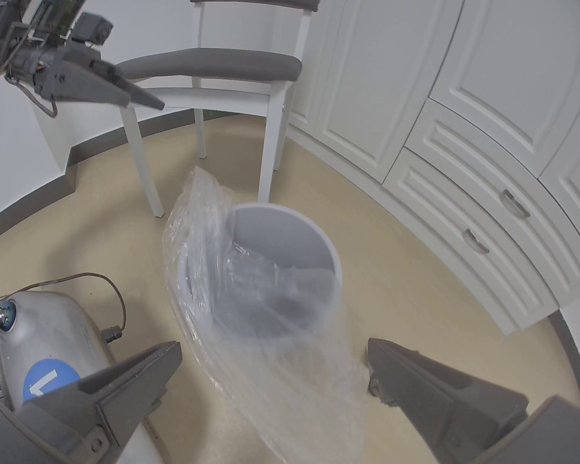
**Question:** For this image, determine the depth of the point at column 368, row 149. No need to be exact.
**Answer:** 0.76m, roughly.

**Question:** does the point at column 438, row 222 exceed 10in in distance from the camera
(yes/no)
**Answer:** Yes.

